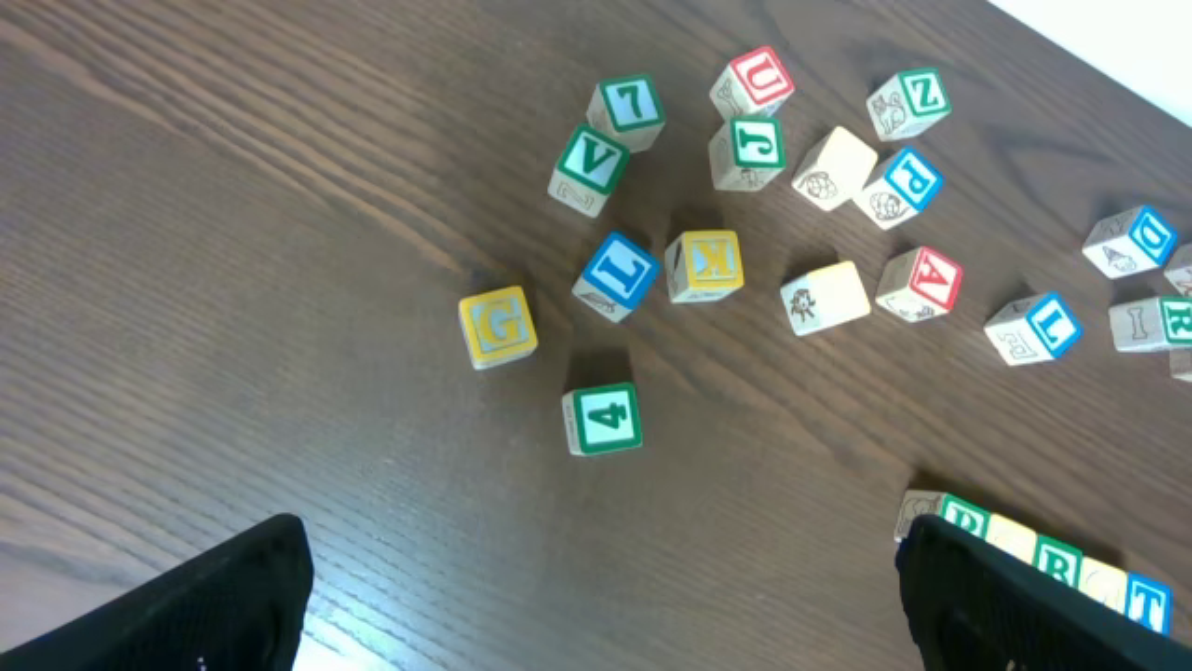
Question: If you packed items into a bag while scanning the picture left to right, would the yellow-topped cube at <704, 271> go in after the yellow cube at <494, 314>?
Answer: yes

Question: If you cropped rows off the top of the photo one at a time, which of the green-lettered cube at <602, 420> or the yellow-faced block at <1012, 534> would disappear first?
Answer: the green-lettered cube

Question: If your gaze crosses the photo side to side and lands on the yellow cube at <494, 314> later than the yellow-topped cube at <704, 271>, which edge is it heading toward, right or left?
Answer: left

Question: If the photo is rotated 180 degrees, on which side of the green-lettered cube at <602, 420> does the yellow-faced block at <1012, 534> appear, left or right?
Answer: left

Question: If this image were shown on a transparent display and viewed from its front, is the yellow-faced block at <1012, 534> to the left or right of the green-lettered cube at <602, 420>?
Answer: right

